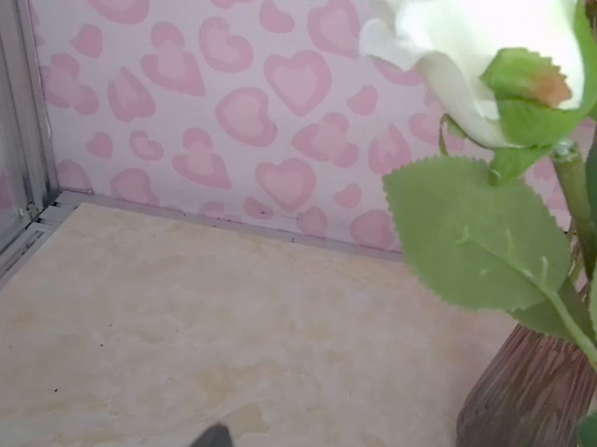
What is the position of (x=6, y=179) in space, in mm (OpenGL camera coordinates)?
(-321, 54, -713)

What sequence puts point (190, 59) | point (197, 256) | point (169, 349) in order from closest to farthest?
1. point (169, 349)
2. point (190, 59)
3. point (197, 256)

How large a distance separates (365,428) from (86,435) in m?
0.224

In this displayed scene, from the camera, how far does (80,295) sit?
606 mm

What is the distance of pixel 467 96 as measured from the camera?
105mm

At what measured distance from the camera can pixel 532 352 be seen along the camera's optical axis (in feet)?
1.224

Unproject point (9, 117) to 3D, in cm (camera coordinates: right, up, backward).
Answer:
(-30.2, 11.5, -66.8)

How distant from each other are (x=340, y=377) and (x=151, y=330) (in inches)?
7.39

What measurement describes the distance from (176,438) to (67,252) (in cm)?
25.1

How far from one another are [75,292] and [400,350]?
0.330 meters

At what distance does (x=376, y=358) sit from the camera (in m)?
0.553

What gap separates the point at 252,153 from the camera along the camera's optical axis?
0.659 meters

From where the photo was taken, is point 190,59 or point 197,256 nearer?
point 190,59

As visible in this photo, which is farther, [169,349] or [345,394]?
[169,349]

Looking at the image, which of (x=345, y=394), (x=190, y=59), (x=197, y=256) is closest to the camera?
(x=345, y=394)

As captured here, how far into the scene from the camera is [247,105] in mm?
624

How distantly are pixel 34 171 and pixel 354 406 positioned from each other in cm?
45.9

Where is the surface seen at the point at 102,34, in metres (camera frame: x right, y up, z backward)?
(-0.201, 0.194, -0.617)

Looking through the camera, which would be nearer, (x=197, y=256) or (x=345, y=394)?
(x=345, y=394)

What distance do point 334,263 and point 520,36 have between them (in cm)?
56.0

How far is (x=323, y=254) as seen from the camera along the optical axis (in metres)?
0.662

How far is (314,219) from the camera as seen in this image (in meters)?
0.695

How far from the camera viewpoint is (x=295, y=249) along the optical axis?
0.663 meters
